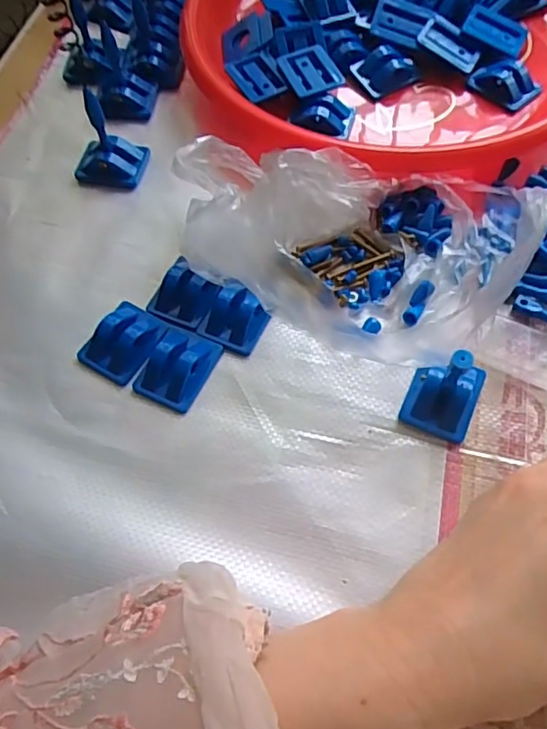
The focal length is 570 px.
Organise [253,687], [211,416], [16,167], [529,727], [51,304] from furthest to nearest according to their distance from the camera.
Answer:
[16,167], [51,304], [211,416], [529,727], [253,687]

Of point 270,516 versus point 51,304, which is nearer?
point 270,516

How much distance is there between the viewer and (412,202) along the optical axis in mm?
344

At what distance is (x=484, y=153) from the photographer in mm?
360

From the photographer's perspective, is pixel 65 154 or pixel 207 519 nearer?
pixel 207 519

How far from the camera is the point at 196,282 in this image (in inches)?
12.96

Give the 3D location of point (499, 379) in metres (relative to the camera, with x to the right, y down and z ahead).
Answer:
(0.120, 0.008, 0.303)

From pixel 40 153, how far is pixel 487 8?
34.8 centimetres

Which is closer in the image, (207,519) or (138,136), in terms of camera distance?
(207,519)

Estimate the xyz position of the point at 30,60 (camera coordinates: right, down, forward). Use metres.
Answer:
(-0.192, -0.241, 0.452)

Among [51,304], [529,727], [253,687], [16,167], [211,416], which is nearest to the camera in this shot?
[253,687]

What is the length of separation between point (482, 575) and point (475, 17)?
402 mm

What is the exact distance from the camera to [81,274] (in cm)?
34.8

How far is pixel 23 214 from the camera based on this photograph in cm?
37.8

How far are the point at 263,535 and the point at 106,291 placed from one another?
0.172 m

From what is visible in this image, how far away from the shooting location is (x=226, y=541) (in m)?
0.267

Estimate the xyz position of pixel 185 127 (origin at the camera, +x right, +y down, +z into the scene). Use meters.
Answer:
(-0.065, -0.176, 0.424)

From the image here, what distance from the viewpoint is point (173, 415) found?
301 millimetres

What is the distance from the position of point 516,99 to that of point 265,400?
0.928ft

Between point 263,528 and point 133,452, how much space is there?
78 mm

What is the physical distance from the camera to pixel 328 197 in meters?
0.332

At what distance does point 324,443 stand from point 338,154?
168 mm

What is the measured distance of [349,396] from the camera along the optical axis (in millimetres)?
304
